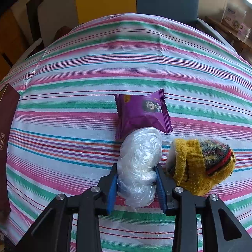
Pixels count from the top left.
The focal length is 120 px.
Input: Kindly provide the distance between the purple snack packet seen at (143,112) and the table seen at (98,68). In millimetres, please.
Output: 142 millimeters
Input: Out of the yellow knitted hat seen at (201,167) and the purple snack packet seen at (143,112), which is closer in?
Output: the yellow knitted hat
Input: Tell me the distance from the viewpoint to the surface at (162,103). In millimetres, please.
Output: 127 millimeters
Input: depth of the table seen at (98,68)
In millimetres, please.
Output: 198 millimeters
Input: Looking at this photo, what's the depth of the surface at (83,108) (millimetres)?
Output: 163 millimeters
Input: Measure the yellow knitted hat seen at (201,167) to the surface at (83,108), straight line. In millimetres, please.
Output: 159 millimeters
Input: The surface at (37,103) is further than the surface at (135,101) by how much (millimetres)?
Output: 60 millimeters
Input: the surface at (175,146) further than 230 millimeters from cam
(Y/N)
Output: N
